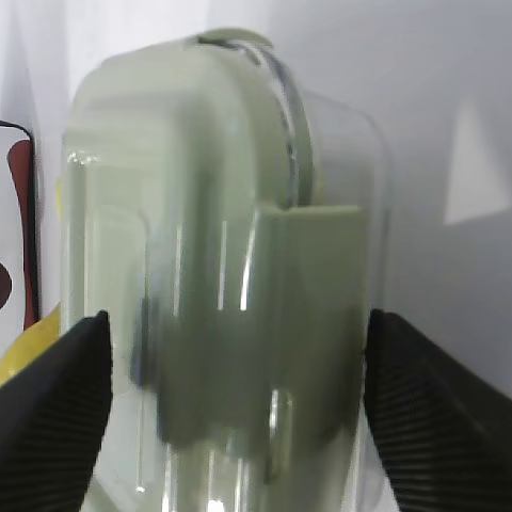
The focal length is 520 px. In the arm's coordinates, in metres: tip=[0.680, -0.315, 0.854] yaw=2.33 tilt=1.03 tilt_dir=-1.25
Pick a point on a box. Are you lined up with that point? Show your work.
Box: pixel (222, 289)
Spot straight below the gripper: (235, 346)
Error right in the image: about 0.020 m, ignoring height (the point only appears left of the landing spot because of the viewpoint)
Error up in the image: about 0.017 m
Image right, in the arm's axes = (cos(yaw), sin(yaw)) = (cos(2.33), sin(2.33)) = (-0.688, 0.725)
Image up, in the arm's axes = (-sin(yaw), cos(yaw)) = (-0.725, -0.688)
Move = error right * image right + error up * image up = 0.020 * (-0.688, 0.725) + 0.017 * (-0.725, -0.688) = (-0.026, 0.003) m
Goal = tip + move = (0.680, -0.315) + (-0.026, 0.003) = (0.654, -0.312) m
Distance to move = sqrt((-0.026)^2 + 0.003^2) = 0.026 m
Lined up (within 0.02 m)? 0.026 >= 0.02, so no
